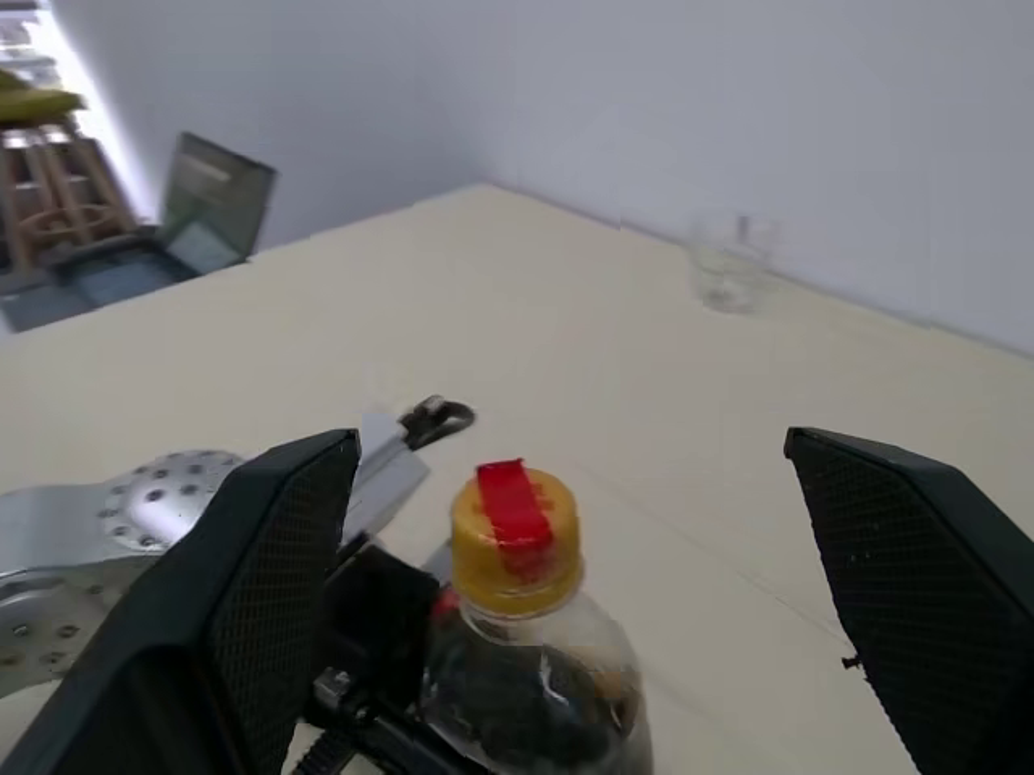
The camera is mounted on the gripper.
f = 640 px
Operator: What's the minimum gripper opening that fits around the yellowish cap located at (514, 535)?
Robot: 25 mm, roughly.
